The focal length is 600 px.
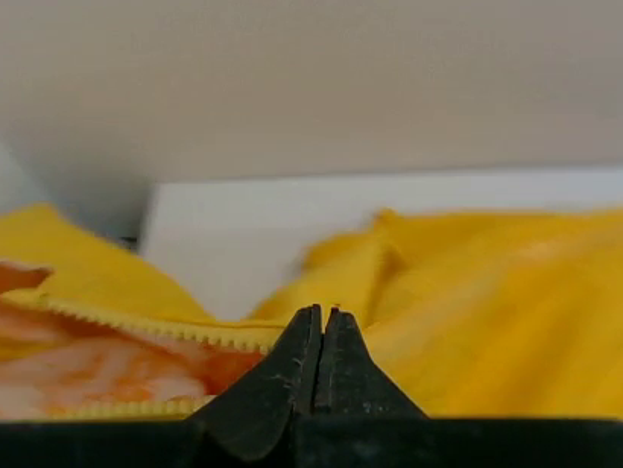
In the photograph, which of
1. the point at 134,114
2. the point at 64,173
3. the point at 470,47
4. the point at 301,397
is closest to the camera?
the point at 301,397

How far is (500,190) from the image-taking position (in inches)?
17.61

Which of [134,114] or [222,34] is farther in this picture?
[134,114]

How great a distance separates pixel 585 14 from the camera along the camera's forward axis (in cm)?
33.4

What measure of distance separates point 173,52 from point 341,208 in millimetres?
165

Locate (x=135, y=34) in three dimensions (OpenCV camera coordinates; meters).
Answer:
(-0.107, -0.123, 0.376)

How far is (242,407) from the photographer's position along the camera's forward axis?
0.087 metres

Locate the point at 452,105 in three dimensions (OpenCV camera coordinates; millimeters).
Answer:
(96, -88, 403)

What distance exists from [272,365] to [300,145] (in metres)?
0.357

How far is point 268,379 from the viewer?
0.324ft

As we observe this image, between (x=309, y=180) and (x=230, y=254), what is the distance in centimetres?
8.8

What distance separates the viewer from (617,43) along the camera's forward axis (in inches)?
13.67

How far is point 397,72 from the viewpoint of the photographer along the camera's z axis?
1.256 ft

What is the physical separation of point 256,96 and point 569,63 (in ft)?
0.673

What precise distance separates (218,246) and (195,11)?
0.578ft

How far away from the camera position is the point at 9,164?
48.2 centimetres

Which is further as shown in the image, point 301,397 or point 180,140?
point 180,140

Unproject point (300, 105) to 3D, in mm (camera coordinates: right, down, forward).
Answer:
(-7, -89, 416)

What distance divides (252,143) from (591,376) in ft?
0.936

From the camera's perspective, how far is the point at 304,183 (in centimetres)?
48.2

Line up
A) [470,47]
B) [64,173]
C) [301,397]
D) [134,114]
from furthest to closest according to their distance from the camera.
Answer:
[64,173]
[134,114]
[470,47]
[301,397]

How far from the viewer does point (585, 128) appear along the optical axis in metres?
0.410
